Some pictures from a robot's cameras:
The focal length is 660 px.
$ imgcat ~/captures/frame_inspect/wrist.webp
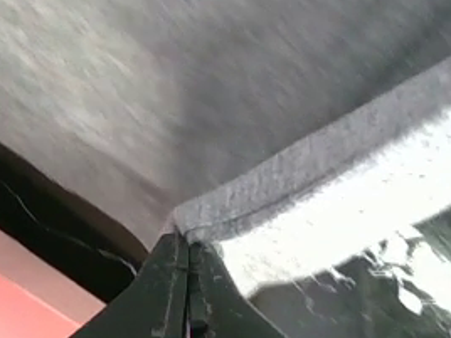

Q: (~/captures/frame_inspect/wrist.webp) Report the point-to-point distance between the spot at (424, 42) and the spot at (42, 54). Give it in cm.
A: 10.4 cm.
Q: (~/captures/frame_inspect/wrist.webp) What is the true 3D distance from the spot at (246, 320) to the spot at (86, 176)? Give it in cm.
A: 13.2 cm.
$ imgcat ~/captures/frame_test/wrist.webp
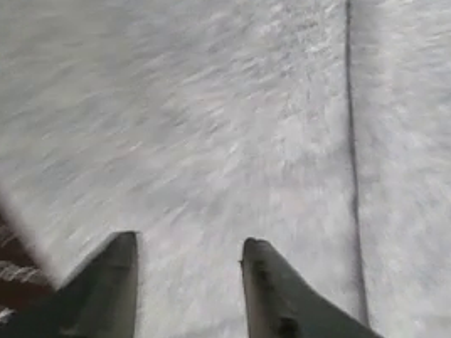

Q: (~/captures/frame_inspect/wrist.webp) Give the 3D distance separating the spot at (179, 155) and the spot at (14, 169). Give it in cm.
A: 5.7 cm.
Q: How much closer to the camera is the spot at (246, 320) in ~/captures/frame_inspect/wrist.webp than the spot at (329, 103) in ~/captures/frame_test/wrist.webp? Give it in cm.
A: 8.6 cm.
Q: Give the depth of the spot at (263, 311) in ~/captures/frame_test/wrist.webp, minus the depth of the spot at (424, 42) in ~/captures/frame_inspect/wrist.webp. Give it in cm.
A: -4.9 cm.
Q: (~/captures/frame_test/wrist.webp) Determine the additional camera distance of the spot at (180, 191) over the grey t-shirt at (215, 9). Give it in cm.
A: 3.4 cm.
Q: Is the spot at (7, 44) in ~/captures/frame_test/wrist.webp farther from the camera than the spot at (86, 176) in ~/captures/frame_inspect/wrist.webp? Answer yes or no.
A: No.
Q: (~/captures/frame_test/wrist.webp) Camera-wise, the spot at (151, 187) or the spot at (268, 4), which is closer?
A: The spot at (268, 4).
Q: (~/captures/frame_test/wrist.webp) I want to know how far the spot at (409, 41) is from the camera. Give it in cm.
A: 17.3 cm.
